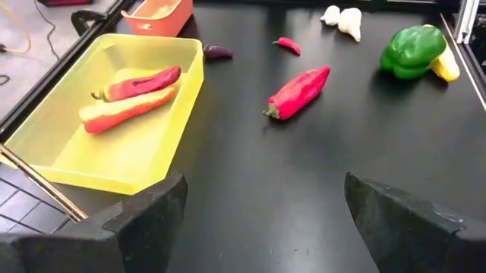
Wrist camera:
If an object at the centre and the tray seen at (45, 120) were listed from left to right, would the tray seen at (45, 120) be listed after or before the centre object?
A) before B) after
A)
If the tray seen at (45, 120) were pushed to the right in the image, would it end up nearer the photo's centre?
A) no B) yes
B)
